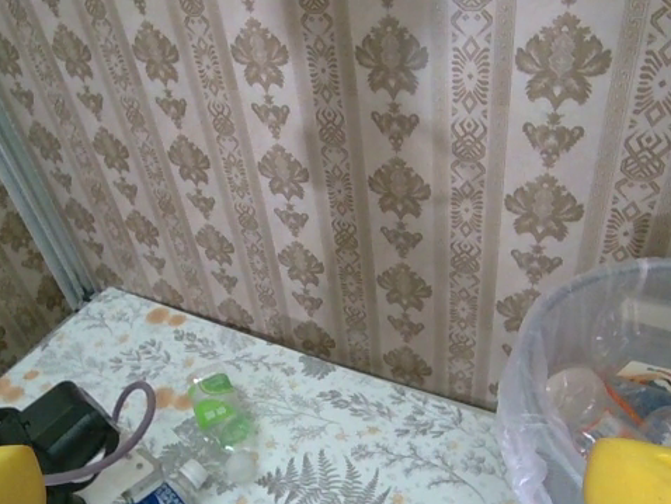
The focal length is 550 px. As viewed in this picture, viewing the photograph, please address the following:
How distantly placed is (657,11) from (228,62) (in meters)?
0.385

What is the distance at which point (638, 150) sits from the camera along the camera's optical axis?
0.448 metres

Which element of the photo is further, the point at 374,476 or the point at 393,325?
the point at 393,325

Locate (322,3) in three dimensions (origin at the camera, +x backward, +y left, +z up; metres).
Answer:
(-0.491, 0.012, 0.222)

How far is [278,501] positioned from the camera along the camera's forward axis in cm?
62.3

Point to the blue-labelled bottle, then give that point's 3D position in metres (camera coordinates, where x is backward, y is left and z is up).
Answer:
(164, 500), at (-0.573, 0.183, -0.267)

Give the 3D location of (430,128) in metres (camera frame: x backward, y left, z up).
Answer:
(-0.518, -0.088, 0.115)

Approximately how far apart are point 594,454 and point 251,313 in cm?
75.8

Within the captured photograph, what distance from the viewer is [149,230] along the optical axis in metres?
0.825

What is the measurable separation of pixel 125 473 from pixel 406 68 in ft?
1.486

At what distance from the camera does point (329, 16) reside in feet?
1.626

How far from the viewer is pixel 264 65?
55.7 centimetres

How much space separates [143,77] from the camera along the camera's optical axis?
2.103ft

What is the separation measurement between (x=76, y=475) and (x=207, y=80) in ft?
1.360

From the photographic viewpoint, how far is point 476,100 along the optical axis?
482 millimetres

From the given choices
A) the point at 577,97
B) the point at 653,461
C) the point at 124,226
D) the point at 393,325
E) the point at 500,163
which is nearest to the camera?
the point at 653,461

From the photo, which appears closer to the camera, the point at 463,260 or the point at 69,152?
the point at 463,260

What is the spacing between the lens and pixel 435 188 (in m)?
0.555

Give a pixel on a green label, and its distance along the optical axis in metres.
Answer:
(216,409), 0.667 metres
